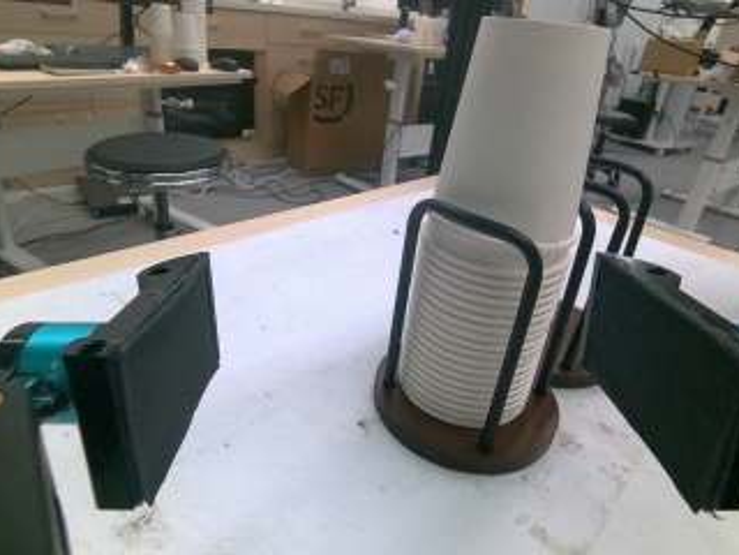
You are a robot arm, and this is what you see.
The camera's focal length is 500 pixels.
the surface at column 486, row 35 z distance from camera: 21 centimetres
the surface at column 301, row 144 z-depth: 277 centimetres
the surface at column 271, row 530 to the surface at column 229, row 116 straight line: 281 centimetres
